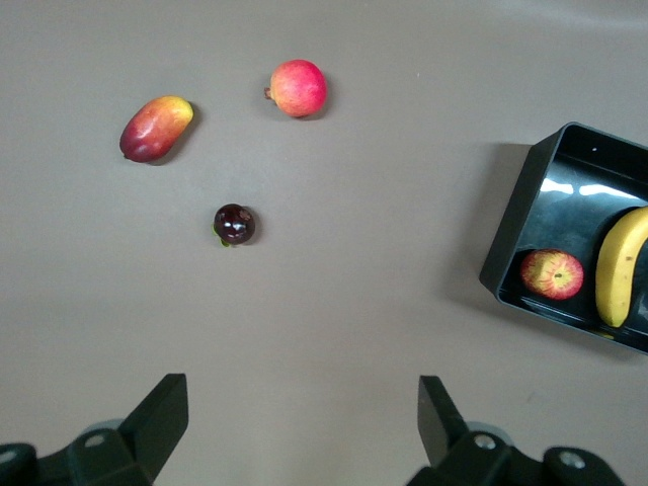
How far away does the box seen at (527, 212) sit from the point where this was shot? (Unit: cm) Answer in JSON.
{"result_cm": 49.8}
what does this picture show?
A gripper's view of several fruit-like items on a grey surface, some loose and some in a tray.
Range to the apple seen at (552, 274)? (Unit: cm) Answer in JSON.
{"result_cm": 53.1}
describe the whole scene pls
A light grey surface has a mango, a pinkish-red pomegranate-like fruit and a dark purple round item with green at its base lying loose on it. On the right is a black tray holding an apple and a banana, partly cut off by the frame. Two dark gripper fingers show at the bottom edge.
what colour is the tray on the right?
black
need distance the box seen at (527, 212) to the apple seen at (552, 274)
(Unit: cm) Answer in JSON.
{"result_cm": 10.3}
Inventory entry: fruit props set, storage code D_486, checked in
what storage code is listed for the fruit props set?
D_486
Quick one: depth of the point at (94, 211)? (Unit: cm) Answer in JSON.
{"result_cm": 62.7}
